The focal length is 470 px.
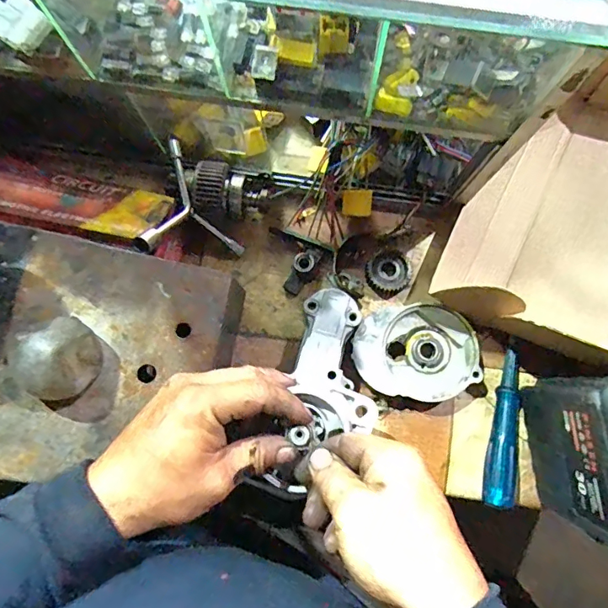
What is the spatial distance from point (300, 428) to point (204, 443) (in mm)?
72

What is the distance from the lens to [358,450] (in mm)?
311

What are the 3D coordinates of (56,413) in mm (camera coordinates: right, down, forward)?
(-181, 80, 346)

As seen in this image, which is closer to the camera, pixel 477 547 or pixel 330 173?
pixel 330 173

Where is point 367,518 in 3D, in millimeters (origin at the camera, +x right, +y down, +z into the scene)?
(36, 121, 267)

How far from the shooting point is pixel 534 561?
1184mm

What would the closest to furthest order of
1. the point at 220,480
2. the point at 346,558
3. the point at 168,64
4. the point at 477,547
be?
the point at 346,558 → the point at 220,480 → the point at 168,64 → the point at 477,547

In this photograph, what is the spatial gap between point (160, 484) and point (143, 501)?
14mm

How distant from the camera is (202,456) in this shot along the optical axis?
28.8 centimetres

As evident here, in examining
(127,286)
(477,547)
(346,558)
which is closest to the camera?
(346,558)

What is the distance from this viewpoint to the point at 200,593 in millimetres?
261

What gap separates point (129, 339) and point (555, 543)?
124.4cm

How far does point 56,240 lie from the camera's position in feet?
1.183

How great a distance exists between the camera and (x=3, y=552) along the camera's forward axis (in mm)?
263

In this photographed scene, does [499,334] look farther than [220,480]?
Yes

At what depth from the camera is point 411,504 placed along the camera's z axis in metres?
0.267

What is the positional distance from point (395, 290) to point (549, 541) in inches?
42.27

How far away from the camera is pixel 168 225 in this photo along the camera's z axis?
40.3 centimetres

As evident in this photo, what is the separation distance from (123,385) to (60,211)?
17.2 centimetres

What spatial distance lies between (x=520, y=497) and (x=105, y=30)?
517 mm

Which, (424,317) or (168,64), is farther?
(424,317)

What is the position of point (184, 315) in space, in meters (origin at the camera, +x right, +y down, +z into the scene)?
(-0.095, 0.009, 0.376)

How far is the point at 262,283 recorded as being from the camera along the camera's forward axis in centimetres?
47.2
